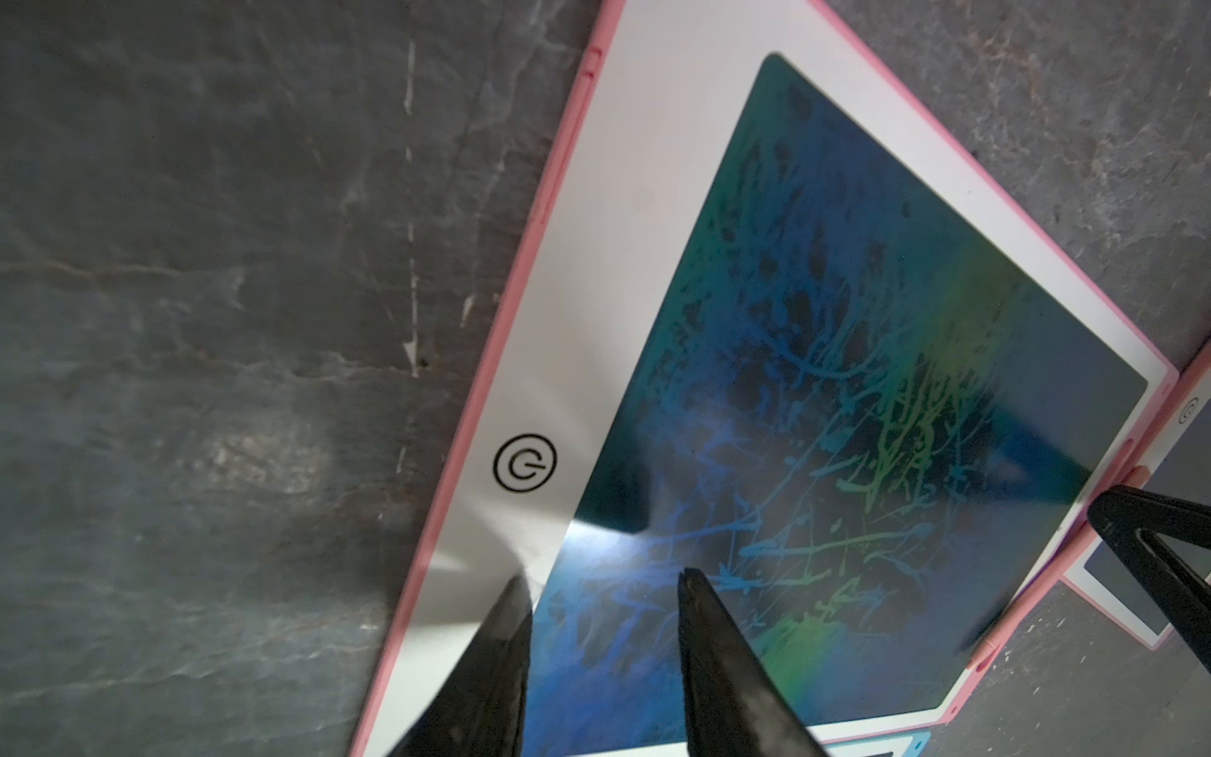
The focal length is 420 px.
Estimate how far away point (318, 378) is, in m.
0.071
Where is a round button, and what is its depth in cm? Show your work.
Location: (523, 466)
Endpoints: (495, 478), (553, 448)
Size in the image = √((553 − 495)² + (478 − 448)²) = 65 px
Real size ≈ 1.3 cm
Depth = focal length × real size ÷ size in the image = 420 × 1.3 ÷ 65 = 8.4 cm
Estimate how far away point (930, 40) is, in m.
0.091
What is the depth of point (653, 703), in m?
0.129
